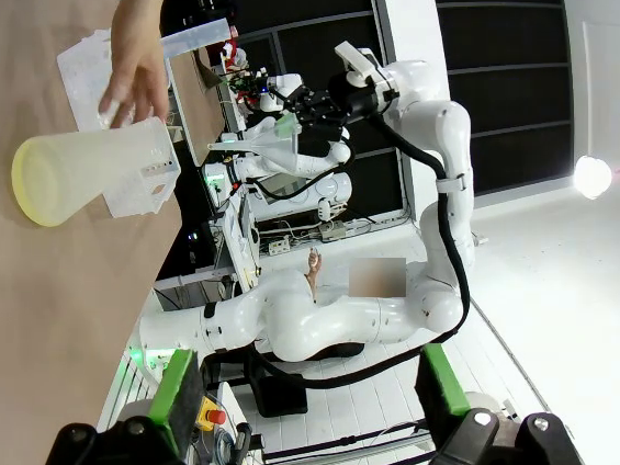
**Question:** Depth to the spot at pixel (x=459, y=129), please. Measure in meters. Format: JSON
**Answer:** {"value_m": 0.65}

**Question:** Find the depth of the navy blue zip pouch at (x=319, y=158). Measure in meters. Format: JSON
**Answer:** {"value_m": null}

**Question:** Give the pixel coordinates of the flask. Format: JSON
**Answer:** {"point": [94, 172]}

